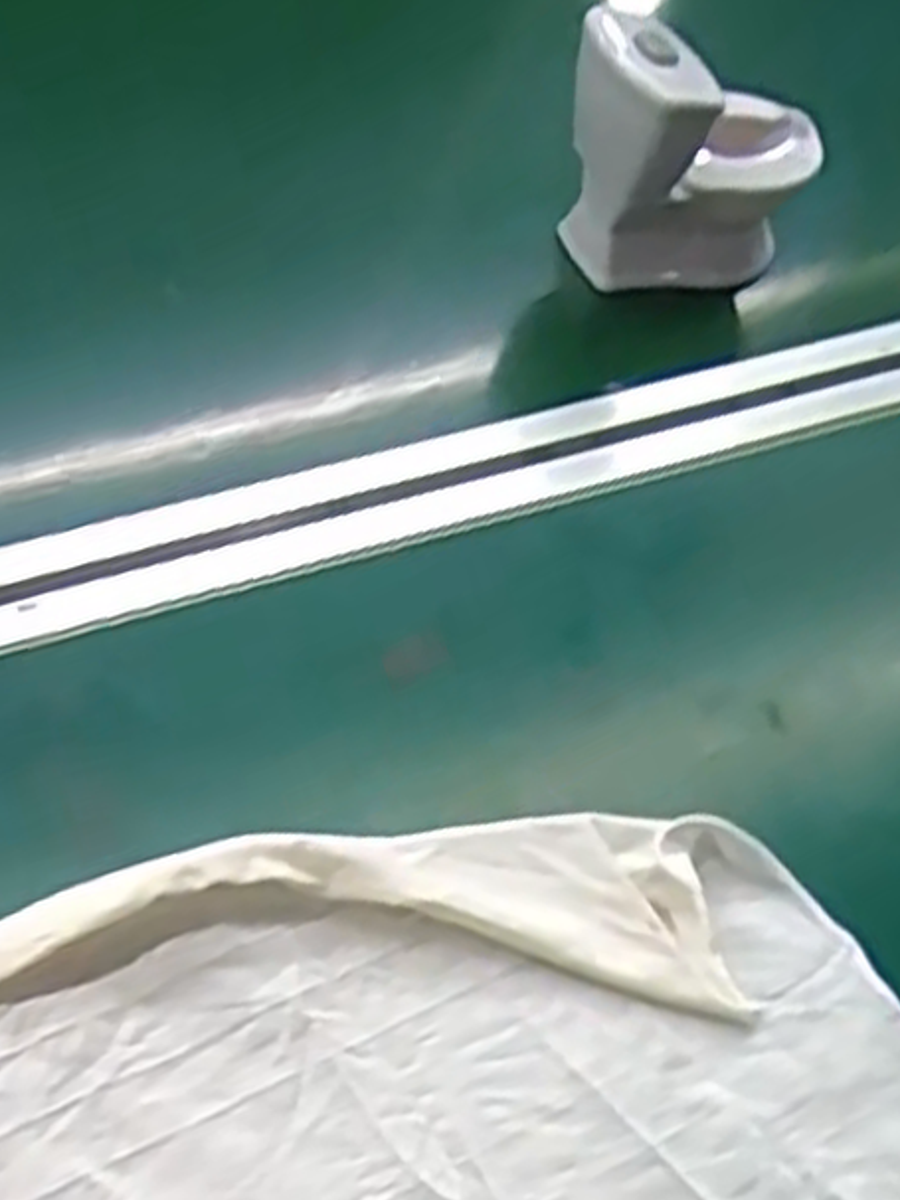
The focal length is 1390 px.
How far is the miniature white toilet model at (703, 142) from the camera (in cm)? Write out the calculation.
Opposite edges: (604, 4), (604, 293)
Physical size ≈ 11.4 cm
Size in the image = 293 - 4 = 289 px
Distance = focal length × physical size / size in the image = 1390 × 11.4 / 289 = 54.8 cm
